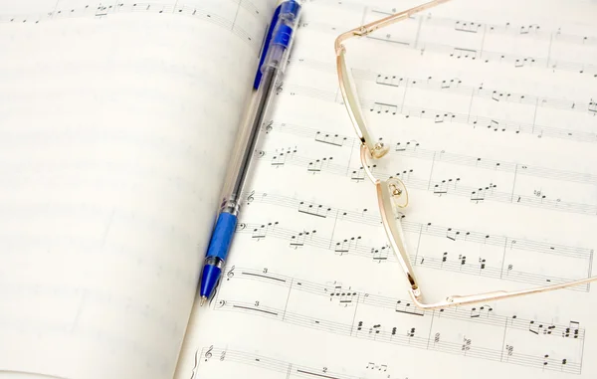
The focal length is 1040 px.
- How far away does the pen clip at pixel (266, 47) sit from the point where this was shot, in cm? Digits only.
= 49.6
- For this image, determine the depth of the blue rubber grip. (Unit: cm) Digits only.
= 44.9
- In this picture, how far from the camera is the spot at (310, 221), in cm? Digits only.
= 45.3
